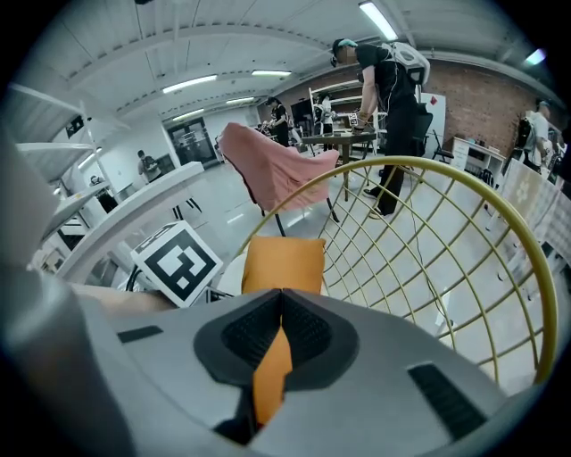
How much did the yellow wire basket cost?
The photo can't tell us what the basket cost.
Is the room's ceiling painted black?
No, the ceiling is a pale whitish colour.
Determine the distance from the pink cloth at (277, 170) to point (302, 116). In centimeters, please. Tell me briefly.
Just about 463.5 cm.
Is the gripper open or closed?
The gripper is closed, with its two jaws meeting in the middle.
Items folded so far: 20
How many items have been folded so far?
So far, 20 items have been folded.
